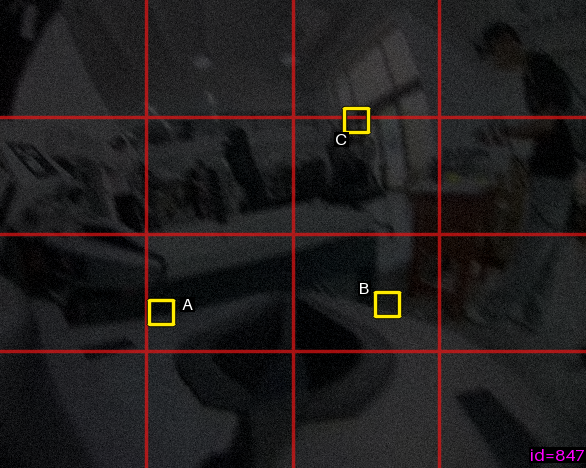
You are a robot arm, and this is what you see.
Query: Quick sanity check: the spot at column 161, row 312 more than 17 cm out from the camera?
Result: Yes
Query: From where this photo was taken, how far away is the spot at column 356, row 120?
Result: 455 cm
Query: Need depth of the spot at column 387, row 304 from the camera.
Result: 110 cm
